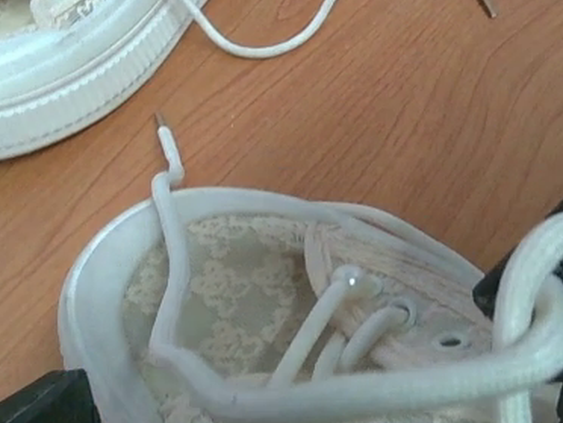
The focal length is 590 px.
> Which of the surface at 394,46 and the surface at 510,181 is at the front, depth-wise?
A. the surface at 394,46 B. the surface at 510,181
B
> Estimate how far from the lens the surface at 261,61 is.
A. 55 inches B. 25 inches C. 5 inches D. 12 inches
D
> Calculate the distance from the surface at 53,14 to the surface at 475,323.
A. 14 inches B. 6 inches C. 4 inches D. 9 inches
D
